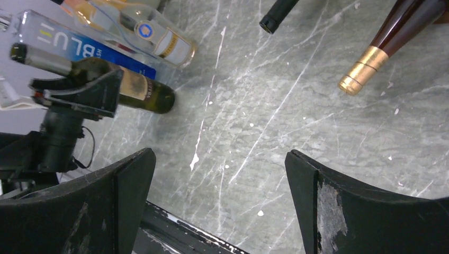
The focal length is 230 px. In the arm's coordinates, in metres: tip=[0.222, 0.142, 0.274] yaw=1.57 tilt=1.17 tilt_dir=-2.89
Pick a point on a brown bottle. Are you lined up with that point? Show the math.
Brown bottle: at (403, 27)
Going straight down, the gripper lands at: (308, 169)
Gap right in the image: about 0.140 m
Gap up in the image: about 0.162 m
Image right, in the arm's axes = (cos(yaw), sin(yaw)) = (cos(1.57), sin(1.57)) = (0.001, 1.000)
Image up, in the arm's axes = (-sin(yaw), cos(yaw)) = (-1.000, 0.001)
Move = gap right * image right + gap up * image up = 0.140 * (0.001, 1.000) + 0.162 * (-1.000, 0.001) = (-0.162, 0.140) m
Target = tip + move = (0.222, 0.142) + (-0.162, 0.140) = (0.060, 0.282) m
Length of the move = sqrt((-0.162)^2 + 0.140^2) = 0.214 m
Lined up (within 0.02 m)? 0.214 >= 0.02, so no
